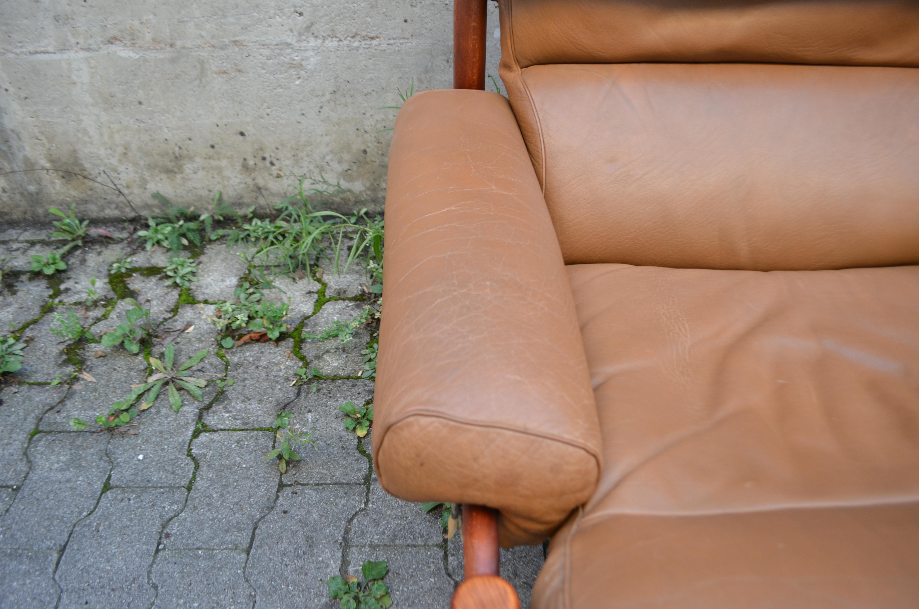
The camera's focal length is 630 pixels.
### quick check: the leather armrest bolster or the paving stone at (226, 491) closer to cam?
The leather armrest bolster

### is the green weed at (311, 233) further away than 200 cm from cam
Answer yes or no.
No

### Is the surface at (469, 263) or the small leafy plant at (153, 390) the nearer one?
The surface at (469, 263)

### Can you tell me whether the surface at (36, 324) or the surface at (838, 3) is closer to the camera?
The surface at (838, 3)

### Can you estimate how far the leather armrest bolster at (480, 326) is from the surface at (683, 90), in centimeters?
42.6 cm

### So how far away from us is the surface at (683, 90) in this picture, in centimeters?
74.0 cm

